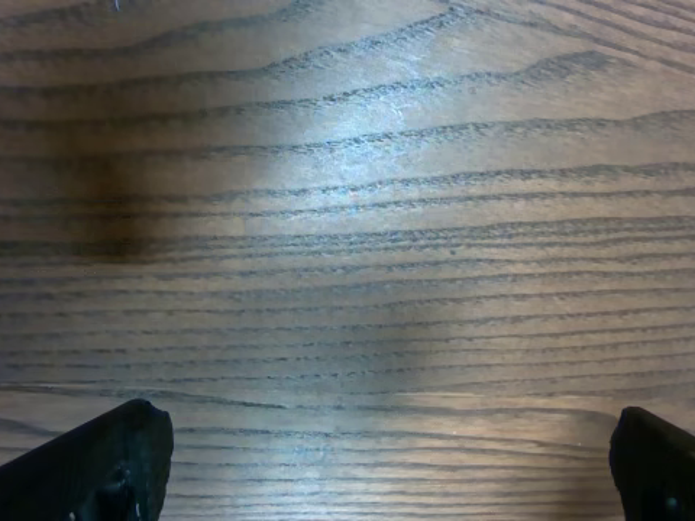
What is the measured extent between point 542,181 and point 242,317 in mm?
103

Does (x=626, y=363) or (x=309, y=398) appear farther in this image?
(x=626, y=363)

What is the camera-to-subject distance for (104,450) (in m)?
0.08

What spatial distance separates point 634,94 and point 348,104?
9.7 cm

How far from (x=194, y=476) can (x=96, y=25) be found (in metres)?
0.13

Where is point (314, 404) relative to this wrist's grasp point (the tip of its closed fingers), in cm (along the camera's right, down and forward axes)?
(-1.7, 1.2, 5.7)

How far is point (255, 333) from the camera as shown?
14.2cm

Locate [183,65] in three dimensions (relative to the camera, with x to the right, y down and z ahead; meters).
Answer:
(-0.041, -0.049, 0.122)

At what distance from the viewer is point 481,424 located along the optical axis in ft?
0.55

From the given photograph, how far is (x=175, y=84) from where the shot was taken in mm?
123

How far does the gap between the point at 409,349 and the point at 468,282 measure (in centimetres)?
2.9

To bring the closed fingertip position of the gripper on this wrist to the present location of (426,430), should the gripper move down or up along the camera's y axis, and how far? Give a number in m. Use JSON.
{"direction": "down", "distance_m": 0.025}

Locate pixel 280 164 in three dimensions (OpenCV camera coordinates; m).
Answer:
(-0.018, -0.027, 0.132)

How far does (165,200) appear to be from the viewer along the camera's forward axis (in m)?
0.13

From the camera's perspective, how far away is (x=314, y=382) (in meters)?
0.15

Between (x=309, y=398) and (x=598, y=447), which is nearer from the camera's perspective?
(x=309, y=398)

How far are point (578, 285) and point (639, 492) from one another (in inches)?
3.58

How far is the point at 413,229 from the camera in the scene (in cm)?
14.4

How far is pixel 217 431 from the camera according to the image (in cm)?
14.7

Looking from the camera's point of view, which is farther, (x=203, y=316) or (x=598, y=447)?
(x=598, y=447)

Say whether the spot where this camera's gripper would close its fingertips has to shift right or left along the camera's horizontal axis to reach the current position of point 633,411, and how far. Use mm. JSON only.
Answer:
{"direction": "right", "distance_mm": 48}

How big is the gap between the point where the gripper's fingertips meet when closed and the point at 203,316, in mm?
67

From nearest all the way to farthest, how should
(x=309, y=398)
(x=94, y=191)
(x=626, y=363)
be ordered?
1. (x=94, y=191)
2. (x=309, y=398)
3. (x=626, y=363)

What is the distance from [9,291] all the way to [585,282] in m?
0.17

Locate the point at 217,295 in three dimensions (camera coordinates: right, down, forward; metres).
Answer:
(-0.037, 0.010, 0.137)

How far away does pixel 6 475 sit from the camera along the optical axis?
67 millimetres

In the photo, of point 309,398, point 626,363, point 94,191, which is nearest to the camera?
point 94,191
